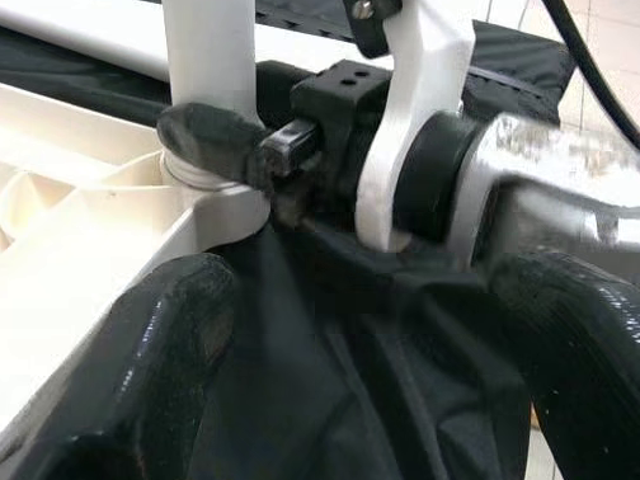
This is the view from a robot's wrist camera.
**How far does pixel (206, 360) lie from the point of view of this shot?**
around 3.3 inches

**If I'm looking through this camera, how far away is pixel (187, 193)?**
around 8.3 inches

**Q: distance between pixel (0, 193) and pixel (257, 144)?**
around 4.9 inches

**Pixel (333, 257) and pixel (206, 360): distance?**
around 6.1 inches

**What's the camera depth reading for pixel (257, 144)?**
around 7.1 inches

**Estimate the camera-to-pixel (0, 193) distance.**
around 8.9 inches

